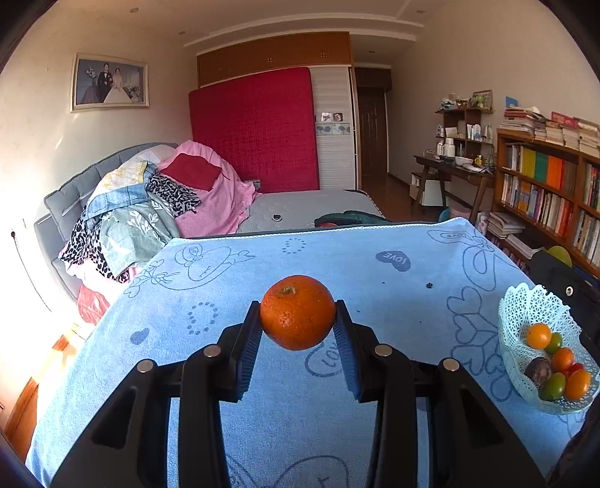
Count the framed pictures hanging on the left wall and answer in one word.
One
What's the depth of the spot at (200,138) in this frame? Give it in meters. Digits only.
2.903
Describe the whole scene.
A black two-fingered gripper holds a round orange fruit above a surface covered with a light blue patterned cloth, with a basket of fruit and vegetables at the right. Behind it is a bedroom with a bed piled with bedding and clothes, and a large red panel standing upright. Shelves full of books line the right side, and a framed picture hangs on the left wall.
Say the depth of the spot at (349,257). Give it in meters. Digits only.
0.436
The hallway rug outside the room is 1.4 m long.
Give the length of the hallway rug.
The hallway rug is 1.4 m long.
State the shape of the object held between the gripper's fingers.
Round, like a ball
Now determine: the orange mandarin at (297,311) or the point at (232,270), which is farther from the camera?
point at (232,270)
